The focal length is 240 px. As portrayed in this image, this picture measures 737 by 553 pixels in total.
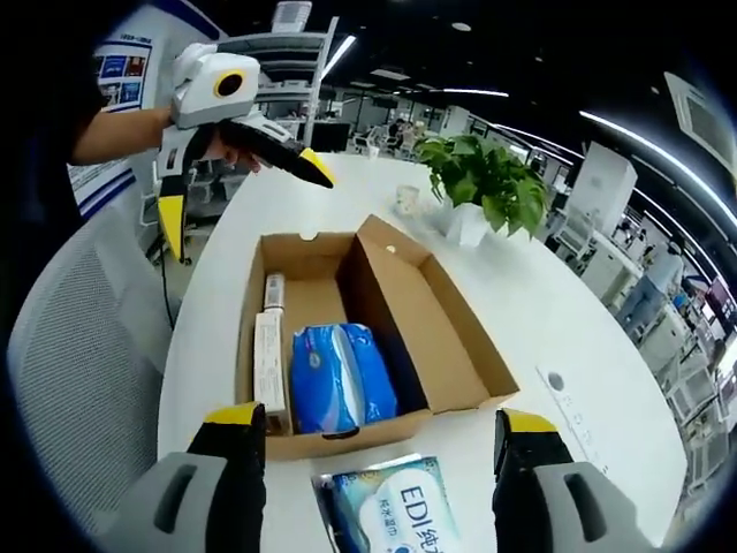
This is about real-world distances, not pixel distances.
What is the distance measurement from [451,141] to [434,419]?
0.627 m

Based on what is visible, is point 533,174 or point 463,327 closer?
point 463,327

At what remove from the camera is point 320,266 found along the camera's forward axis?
39.5 centimetres

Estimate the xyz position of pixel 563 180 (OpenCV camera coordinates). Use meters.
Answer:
(4.145, -2.624, 3.862)

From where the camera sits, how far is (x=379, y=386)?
0.737 ft

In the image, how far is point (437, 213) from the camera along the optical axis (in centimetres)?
79.2

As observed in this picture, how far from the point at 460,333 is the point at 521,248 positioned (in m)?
0.597

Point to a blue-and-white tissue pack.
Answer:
(399, 512)

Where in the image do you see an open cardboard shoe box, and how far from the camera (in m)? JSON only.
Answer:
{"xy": [433, 334], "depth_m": 0.301}

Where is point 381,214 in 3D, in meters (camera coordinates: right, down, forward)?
(0.004, -0.236, 0.678)

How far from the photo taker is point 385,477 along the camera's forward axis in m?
0.157

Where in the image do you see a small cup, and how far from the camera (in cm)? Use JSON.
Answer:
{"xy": [405, 201], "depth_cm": 68.8}

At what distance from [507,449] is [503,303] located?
1.509ft

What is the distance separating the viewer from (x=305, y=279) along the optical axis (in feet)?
1.317

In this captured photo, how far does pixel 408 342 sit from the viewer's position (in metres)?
0.237

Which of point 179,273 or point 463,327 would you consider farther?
point 179,273

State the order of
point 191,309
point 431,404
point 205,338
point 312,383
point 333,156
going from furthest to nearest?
point 333,156, point 191,309, point 205,338, point 312,383, point 431,404

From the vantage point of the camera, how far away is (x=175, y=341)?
0.253m

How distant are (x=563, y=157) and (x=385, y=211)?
6.002 meters

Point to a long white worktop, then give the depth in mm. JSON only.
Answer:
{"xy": [576, 323], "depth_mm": 485}

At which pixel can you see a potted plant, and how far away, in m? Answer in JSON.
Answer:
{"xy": [484, 184], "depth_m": 0.491}

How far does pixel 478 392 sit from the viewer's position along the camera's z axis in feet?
0.889
